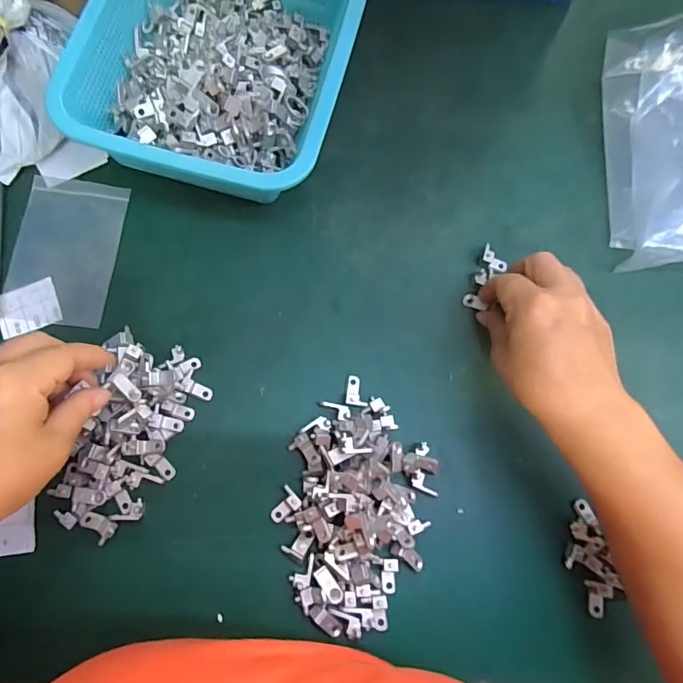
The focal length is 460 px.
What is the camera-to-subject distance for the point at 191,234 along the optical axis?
364 mm

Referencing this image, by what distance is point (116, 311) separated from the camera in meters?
0.336

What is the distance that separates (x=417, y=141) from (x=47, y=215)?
317mm

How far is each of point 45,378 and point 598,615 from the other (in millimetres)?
388

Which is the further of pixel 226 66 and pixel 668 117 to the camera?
pixel 668 117

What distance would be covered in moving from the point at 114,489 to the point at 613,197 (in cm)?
46.2

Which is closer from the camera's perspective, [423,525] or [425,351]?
[423,525]

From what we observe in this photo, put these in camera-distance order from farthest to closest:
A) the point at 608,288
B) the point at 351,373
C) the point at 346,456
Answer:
the point at 608,288 > the point at 351,373 > the point at 346,456

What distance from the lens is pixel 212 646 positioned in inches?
9.35

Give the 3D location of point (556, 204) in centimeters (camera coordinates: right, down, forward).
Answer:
(18.2, -11.9, 42.3)

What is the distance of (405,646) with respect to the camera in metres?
0.312

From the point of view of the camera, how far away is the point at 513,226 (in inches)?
16.18

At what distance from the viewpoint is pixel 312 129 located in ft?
1.051

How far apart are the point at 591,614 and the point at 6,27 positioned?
56.9 centimetres

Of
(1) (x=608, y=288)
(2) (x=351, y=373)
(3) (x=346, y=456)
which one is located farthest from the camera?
(1) (x=608, y=288)

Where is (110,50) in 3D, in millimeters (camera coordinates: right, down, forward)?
(-179, -224, 332)

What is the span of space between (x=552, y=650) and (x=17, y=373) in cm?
37.9

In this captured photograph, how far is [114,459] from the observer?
299 mm

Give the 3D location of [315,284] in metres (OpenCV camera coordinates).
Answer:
(-0.023, -0.046, 0.367)

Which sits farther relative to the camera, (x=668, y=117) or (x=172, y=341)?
(x=668, y=117)

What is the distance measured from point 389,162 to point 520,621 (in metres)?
0.363

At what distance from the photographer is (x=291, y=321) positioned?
0.358 metres

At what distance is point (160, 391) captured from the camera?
310mm
